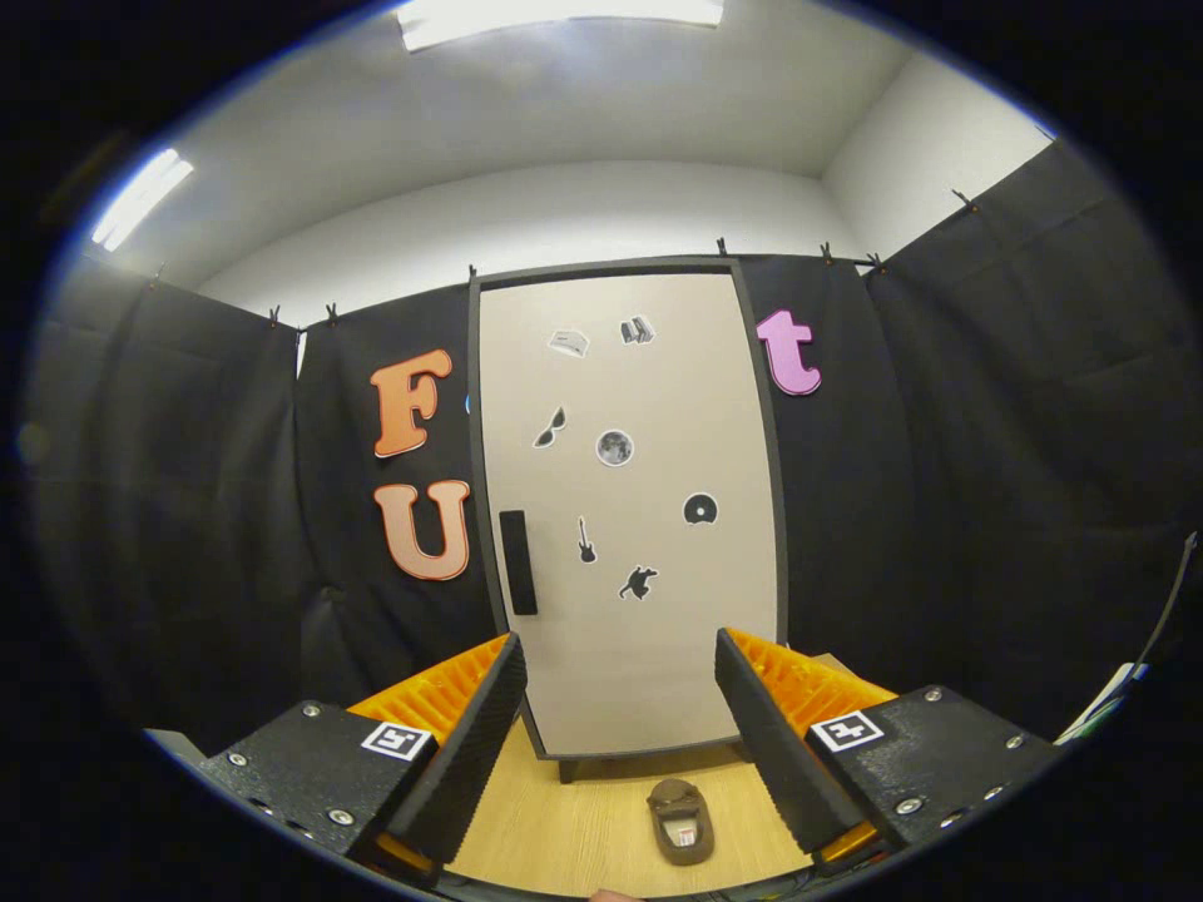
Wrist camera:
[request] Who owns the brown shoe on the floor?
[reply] I can't tell who owns the shoe from this photo.
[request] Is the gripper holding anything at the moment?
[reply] No, its jaws are open and there is nothing between them.
[request] will need to grip the tall beige shoe cabinet located at (633, 514), how wide is it
Measure in centimetres.
[reply] 34.9 centimetres
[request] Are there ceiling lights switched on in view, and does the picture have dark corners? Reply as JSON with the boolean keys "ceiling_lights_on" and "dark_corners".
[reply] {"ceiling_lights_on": true, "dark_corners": true}
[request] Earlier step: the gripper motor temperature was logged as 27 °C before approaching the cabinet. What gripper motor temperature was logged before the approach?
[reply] The logged gripper motor temperature was 27 °C.
